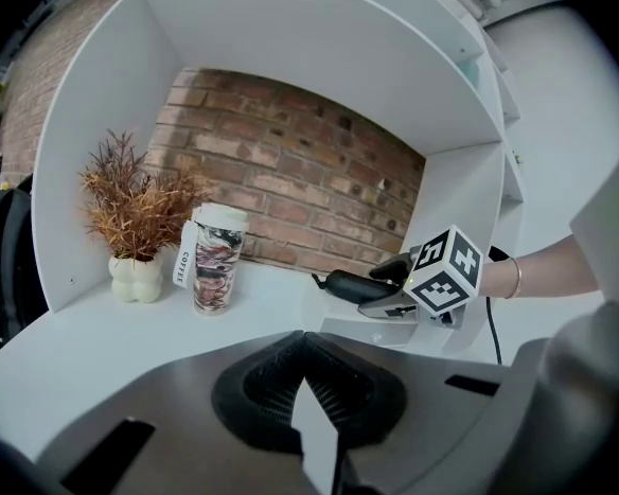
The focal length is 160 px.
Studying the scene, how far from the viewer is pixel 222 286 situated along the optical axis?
0.782ft

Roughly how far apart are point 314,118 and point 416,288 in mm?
458

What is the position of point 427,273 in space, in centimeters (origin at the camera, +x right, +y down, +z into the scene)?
(13.1, 2.8, 15.4)

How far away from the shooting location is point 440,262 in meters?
0.143

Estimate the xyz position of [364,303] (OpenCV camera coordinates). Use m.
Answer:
(0.099, 0.101, 0.273)

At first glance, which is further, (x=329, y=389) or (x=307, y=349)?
(x=307, y=349)

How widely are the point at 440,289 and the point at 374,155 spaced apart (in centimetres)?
43.8

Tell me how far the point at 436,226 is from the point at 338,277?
27.8 centimetres

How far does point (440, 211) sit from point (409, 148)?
286mm

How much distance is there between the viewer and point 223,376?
4.8cm

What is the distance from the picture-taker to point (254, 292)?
35.5 centimetres

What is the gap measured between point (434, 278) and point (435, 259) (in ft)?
0.072

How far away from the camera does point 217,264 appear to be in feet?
0.728

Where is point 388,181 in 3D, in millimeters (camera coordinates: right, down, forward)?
(254, -212, 471)

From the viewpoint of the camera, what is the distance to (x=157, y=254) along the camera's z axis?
0.215m

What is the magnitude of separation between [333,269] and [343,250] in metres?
0.068

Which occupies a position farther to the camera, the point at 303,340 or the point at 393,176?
the point at 393,176

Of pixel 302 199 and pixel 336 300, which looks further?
pixel 302 199

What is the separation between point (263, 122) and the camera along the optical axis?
13.35 inches

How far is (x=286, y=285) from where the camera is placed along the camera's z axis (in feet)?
1.228

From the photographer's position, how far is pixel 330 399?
7.2 cm

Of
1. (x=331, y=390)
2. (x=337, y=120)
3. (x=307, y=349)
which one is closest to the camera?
(x=331, y=390)

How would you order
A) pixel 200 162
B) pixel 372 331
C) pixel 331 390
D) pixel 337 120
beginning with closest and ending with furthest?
pixel 331 390 → pixel 372 331 → pixel 200 162 → pixel 337 120
